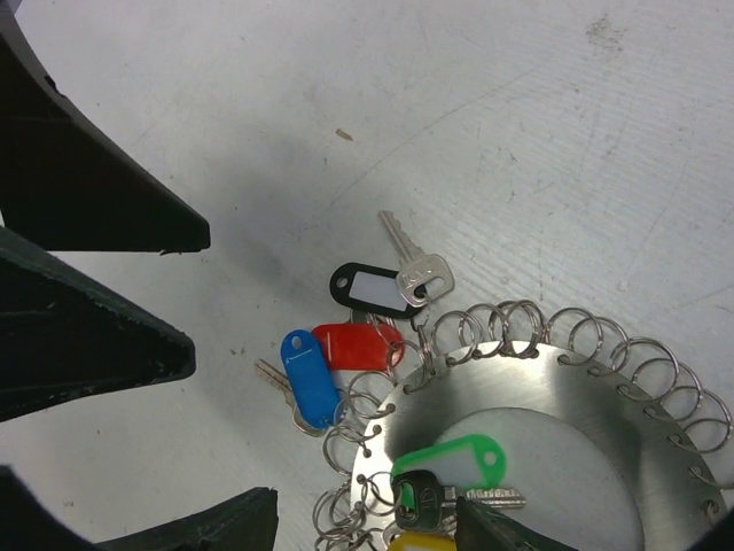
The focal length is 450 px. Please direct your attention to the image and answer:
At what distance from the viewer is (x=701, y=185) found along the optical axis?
160 millimetres

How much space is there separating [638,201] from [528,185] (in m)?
0.041

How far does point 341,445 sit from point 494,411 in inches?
2.84

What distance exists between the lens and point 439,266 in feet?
0.644

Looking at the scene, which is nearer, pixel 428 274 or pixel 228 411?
pixel 428 274

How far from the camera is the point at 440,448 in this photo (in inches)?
7.38

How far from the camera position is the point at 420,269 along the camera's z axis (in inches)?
7.87

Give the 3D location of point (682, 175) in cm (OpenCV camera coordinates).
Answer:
(11.6, -3.6, 16.3)

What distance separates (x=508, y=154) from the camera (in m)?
0.190

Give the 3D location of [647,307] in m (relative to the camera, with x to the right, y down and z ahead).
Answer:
(0.103, 0.012, 0.163)

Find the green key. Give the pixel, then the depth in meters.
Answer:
(453, 465), 0.185 meters

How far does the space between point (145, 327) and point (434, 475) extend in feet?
0.438

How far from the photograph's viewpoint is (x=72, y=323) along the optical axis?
99 mm

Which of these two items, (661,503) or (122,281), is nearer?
(661,503)

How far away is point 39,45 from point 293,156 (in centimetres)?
27.5

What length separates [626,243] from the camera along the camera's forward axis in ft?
0.551

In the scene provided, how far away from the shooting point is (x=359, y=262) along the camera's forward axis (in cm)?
21.4

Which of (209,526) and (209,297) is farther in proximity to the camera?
(209,297)
